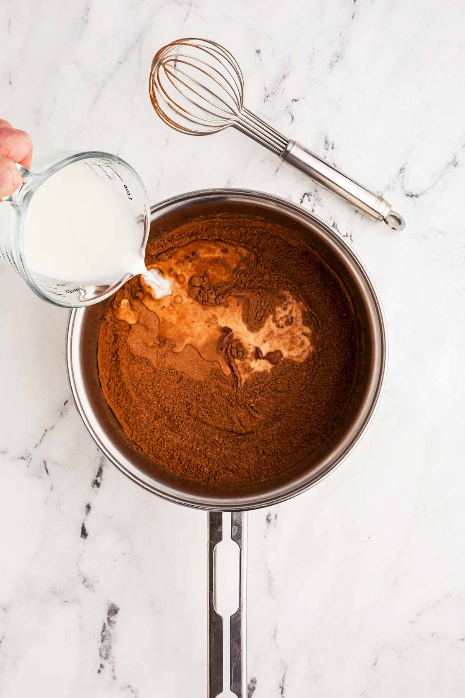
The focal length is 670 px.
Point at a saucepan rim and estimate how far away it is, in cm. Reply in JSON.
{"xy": [219, 500], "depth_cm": 43.0}
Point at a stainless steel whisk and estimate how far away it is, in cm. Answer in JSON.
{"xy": [220, 105], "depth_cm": 48.3}
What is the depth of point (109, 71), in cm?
47.3
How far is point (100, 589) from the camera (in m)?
0.489
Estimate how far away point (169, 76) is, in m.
0.482
